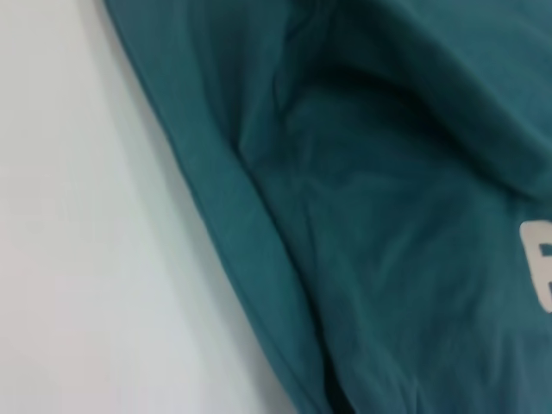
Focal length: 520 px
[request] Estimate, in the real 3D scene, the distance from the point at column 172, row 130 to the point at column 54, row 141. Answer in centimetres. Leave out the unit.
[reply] 4.5
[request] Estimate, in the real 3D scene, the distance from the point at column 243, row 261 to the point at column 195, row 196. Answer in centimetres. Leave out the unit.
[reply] 3.3
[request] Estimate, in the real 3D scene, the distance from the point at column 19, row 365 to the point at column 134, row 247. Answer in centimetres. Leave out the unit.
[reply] 5.4
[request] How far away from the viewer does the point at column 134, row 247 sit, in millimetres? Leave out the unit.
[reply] 198
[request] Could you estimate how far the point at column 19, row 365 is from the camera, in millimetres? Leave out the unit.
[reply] 170
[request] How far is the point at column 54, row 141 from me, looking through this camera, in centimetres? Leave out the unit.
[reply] 20.1
